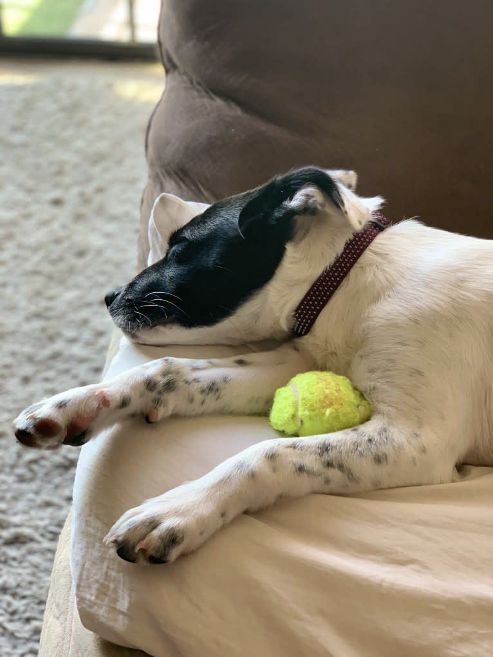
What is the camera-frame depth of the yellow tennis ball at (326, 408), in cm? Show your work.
Edge pixels: (268, 419), (369, 405)
Real size across the view ≈ 6.5 cm
Apparent size = √((369 − 268)² + (419 − 405)²) = 102 px
Focal length ≈ 680 px
Distance from the camera = focal length × real size ÷ apparent size = 680 × 6.5 ÷ 102 = 43.3 cm
